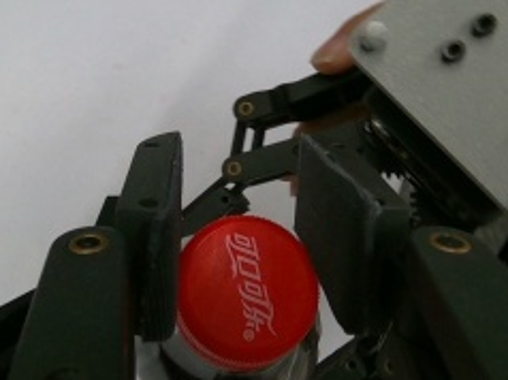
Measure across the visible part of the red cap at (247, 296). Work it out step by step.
Actual size ≈ 2.9 cm
Edges: (247, 216), (247, 370)
Size in pixels = 370 - 216 = 154 px
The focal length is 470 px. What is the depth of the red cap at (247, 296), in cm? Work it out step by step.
Depth = focal length · actual size / size in pixels = 470 · 2.9 / 154 = 8.9 cm
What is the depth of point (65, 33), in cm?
34.3
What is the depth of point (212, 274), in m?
0.091
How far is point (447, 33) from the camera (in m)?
0.101
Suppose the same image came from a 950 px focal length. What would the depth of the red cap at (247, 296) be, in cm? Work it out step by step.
Depth = focal length · actual size / size in pixels = 950 · 2.9 / 154 = 17.9 cm
